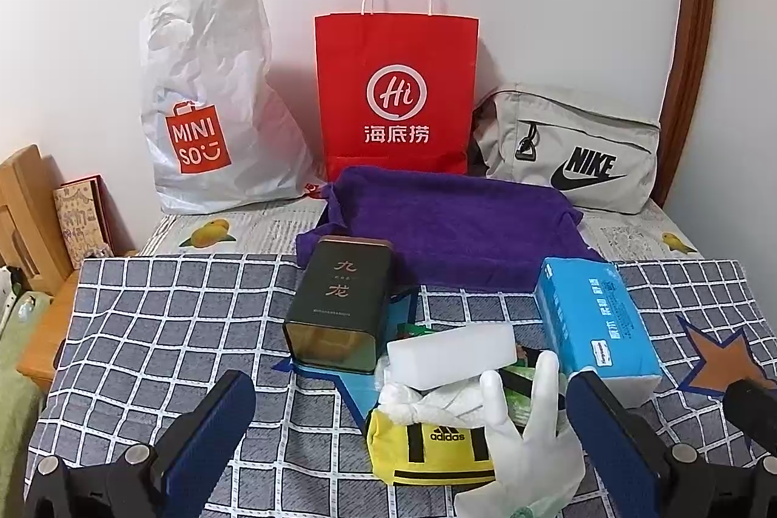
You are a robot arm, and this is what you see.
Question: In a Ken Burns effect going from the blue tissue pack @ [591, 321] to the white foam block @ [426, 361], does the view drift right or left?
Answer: Left

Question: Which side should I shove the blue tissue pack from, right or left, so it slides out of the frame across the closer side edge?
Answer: Left

